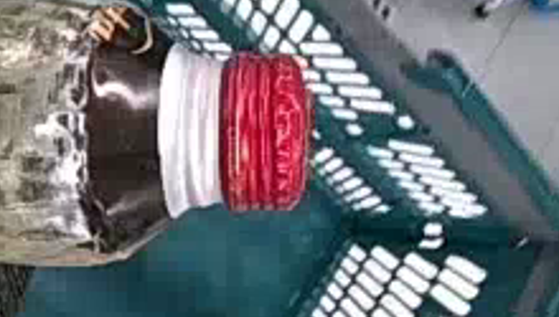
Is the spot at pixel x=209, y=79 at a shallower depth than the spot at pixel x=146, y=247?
Yes
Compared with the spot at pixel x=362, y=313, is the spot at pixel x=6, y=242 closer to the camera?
Yes
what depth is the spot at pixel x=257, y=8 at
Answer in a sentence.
The camera is 35.5 cm from the spot at pixel x=257, y=8.
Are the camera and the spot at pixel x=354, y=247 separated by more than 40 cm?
Yes
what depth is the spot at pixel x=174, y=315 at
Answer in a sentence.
The depth is 47.9 cm.
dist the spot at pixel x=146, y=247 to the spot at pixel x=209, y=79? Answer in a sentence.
I'd say 36.1 cm.
